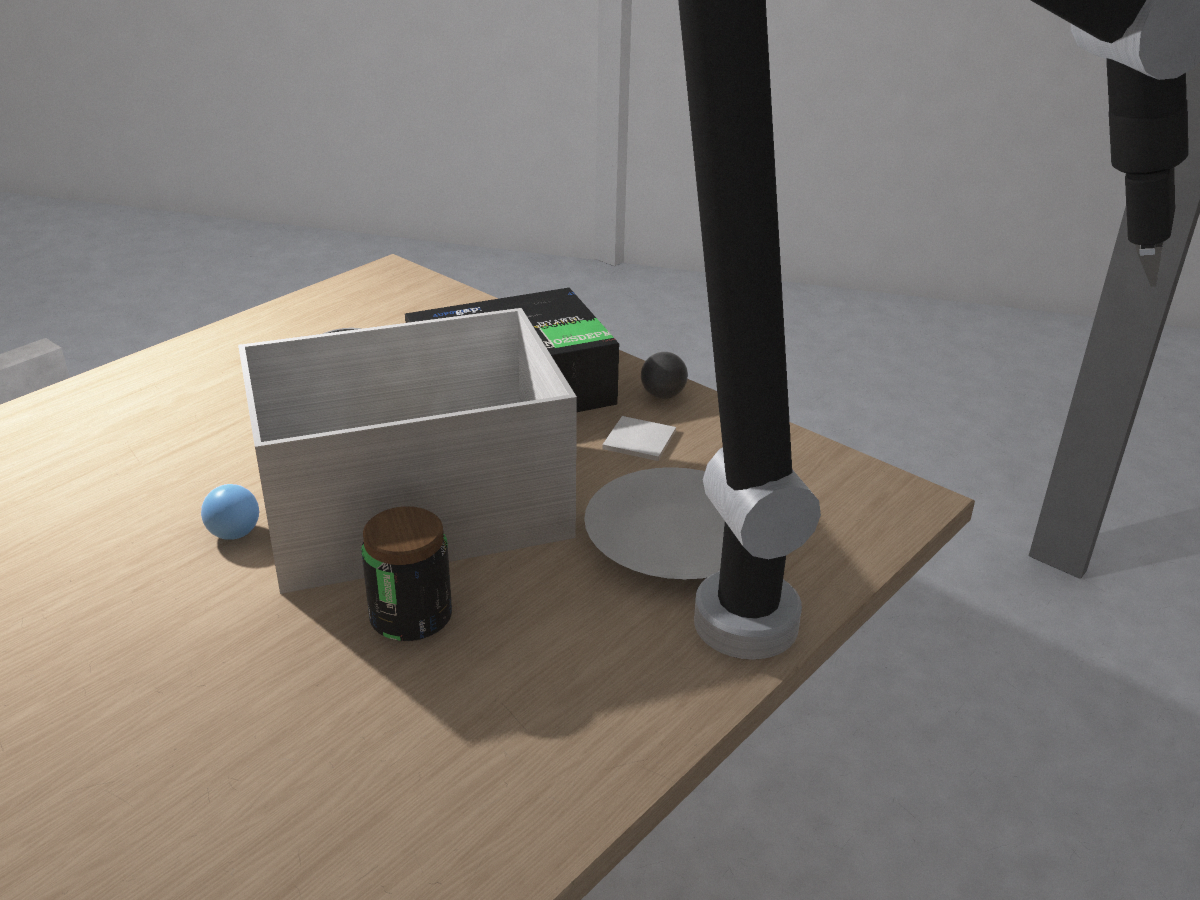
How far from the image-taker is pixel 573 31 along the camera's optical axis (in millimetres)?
3411

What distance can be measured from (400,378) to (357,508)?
211mm

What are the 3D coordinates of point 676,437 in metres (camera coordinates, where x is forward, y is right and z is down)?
(1.377, 0.090, -0.015)

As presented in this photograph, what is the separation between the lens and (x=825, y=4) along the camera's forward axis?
10.533ft

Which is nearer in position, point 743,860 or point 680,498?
point 680,498

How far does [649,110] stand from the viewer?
348.3 centimetres

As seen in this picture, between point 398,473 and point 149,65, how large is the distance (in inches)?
127.39

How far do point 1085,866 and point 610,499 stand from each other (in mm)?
1151

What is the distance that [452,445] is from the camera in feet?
3.615

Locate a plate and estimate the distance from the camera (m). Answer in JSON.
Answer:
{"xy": [658, 523], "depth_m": 1.228}

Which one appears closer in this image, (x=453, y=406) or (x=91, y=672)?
(x=91, y=672)

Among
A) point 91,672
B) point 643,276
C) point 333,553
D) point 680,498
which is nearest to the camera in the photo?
point 91,672

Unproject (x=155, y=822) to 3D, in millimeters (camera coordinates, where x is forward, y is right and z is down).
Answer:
(900, -343, 288)

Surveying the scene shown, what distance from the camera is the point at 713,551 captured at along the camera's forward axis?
119.0 cm

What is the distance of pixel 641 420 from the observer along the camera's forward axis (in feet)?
4.578

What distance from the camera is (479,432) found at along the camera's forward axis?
1104mm

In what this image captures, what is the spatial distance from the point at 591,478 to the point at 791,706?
1006 millimetres

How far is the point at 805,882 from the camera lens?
1819 mm

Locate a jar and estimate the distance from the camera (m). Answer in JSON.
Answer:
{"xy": [406, 573], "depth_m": 1.025}
